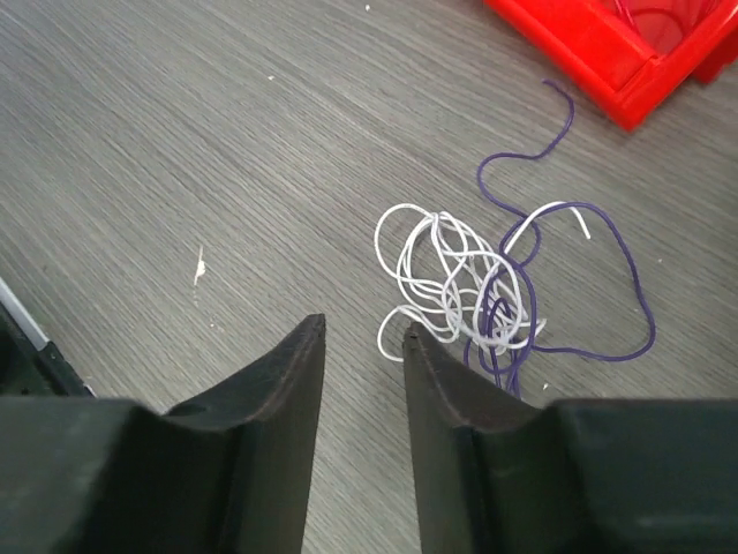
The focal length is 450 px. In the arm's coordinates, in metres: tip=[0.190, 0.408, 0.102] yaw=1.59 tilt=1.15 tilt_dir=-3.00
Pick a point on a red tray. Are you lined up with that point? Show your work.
Red tray: pixel (600, 52)
Where the gripper would land if lowered straight down: (409, 353)
Offset right in the picture ≈ 0.094 m
Offset up in the picture ≈ 0.122 m
Picture right, in the arm's axes = (cos(yaw), sin(yaw)) = (cos(1.59), sin(1.59)) = (-0.019, 1.000)
Picture up, in the arm's axes = (-sin(yaw), cos(yaw)) = (-1.000, -0.019)
Move = offset right × picture right + offset up × picture up = 0.094 × (-0.019, 1.000) + 0.122 × (-1.000, -0.019) = (-0.124, 0.092) m
Target = tip + move = (0.190, 0.408) + (-0.124, 0.092) = (0.066, 0.500) m
Distance to move = √((-0.124)² + 0.092²) = 0.154 m
Lined up (within 0.02 m)? 0.154 ≥ 0.02, so no
